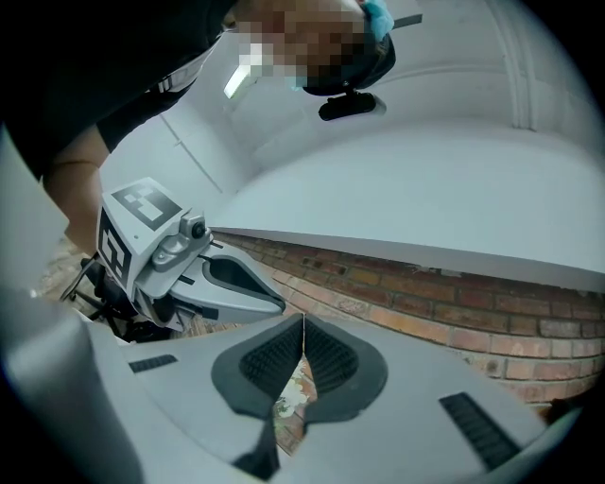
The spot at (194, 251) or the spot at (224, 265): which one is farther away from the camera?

spot at (224, 265)

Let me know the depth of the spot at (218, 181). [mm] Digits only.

2337

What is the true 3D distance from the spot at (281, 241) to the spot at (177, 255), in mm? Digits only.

688

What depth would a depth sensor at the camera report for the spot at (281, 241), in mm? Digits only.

794

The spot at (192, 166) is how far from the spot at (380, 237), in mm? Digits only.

2947

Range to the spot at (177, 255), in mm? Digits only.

107

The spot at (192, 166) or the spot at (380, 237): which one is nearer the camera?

spot at (380, 237)

